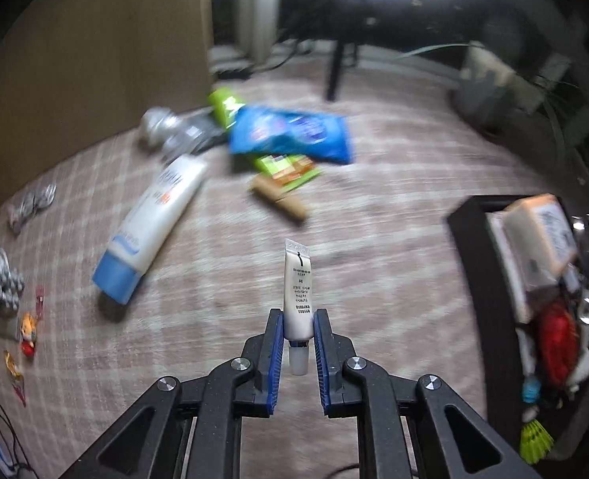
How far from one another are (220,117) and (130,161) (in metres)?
0.118

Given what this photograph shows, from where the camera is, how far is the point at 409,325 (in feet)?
0.611

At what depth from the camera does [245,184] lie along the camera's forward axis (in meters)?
0.226

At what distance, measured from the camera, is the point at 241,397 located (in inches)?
2.52

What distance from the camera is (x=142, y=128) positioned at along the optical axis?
0.227m

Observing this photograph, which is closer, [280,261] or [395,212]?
[280,261]

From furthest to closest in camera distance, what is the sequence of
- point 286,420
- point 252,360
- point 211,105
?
point 211,105
point 286,420
point 252,360

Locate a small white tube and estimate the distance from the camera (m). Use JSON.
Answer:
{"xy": [298, 291], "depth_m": 0.124}

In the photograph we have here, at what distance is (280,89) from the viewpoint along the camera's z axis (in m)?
0.293

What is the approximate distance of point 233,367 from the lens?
7.4 centimetres

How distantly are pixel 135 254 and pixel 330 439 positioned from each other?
213mm

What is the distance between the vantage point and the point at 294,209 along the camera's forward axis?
209mm

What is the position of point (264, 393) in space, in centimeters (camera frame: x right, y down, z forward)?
(-1.0, 4.9, 6.7)

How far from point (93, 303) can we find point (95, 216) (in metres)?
0.096

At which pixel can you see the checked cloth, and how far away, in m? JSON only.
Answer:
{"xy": [383, 237], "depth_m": 0.216}

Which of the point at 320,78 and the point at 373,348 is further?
the point at 320,78

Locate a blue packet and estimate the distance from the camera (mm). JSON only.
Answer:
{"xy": [291, 136], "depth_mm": 226}

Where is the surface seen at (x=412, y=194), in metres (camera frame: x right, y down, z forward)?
(0.128, -0.050, 0.240)

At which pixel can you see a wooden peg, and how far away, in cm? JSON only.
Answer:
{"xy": [280, 197], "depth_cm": 21.1}

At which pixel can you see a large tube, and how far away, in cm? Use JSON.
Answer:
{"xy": [156, 217], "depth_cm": 17.7}

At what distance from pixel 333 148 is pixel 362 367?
215 mm

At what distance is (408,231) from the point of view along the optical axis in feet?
0.727
